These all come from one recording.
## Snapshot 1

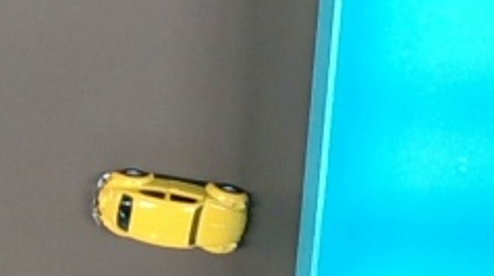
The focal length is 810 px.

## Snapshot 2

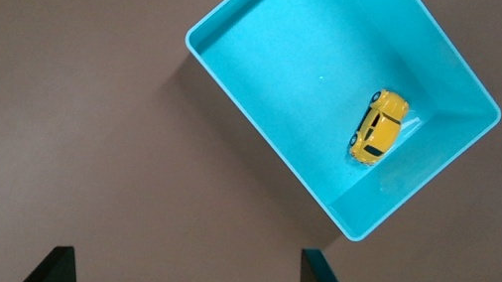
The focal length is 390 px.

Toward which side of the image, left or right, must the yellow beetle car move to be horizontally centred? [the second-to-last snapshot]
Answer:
right
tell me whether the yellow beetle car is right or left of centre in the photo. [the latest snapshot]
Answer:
right
